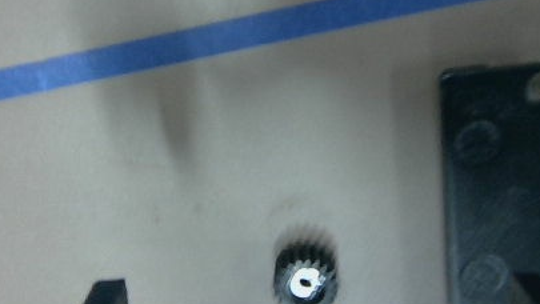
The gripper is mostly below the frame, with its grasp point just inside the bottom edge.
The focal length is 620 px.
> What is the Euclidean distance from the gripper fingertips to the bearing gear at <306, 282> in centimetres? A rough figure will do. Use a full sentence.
Right now, the bearing gear at <306, 282> is 5 centimetres from the gripper tips.
